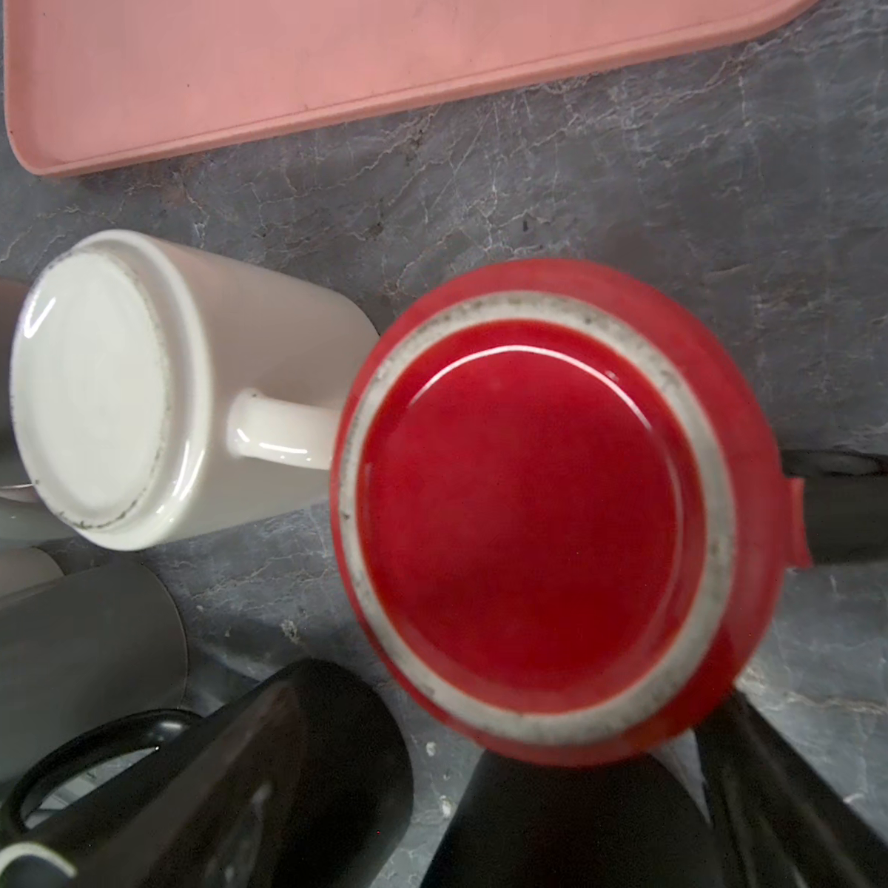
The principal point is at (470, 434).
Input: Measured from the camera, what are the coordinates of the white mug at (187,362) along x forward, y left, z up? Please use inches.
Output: (5.1, 3.1, 0.6)
